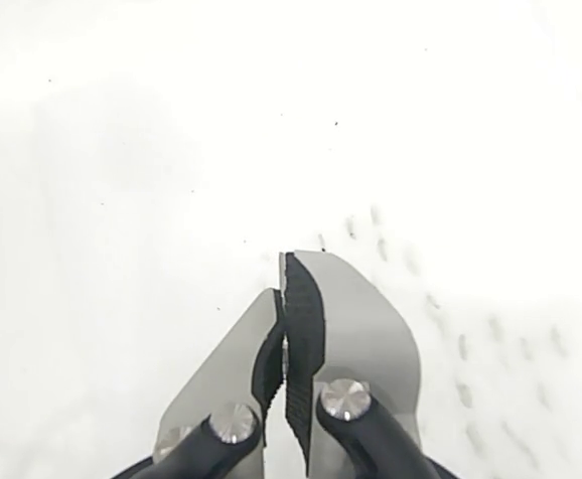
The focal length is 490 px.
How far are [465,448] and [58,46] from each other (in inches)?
8.70

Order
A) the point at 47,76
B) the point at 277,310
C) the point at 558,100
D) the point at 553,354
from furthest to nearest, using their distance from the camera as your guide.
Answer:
the point at 47,76, the point at 558,100, the point at 553,354, the point at 277,310

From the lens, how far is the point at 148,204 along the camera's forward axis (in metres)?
0.18

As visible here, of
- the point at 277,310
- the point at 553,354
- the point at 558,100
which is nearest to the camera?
the point at 277,310

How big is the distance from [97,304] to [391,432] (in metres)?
0.13

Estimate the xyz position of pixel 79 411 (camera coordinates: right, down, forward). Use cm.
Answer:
(-7.3, 5.9, 16.1)

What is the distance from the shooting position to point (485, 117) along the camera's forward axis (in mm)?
174

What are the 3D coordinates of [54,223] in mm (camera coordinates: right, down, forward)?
(-90, -7, 183)

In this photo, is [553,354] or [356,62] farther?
[356,62]

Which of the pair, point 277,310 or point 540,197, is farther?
point 540,197

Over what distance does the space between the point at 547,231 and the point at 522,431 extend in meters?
0.06

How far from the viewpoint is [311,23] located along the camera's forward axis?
0.637ft

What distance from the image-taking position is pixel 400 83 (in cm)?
18.2

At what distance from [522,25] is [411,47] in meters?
0.04

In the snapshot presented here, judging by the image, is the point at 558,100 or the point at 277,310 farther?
the point at 558,100

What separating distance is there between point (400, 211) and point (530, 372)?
65mm

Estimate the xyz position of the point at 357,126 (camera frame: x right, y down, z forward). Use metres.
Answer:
(0.025, -0.041, 0.178)

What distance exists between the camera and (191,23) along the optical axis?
20.2 centimetres

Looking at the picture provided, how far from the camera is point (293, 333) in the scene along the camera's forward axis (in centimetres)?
11.1

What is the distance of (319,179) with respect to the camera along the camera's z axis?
174 mm

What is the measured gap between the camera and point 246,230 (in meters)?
0.17

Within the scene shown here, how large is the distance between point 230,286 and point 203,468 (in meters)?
0.10

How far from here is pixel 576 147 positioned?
168 mm
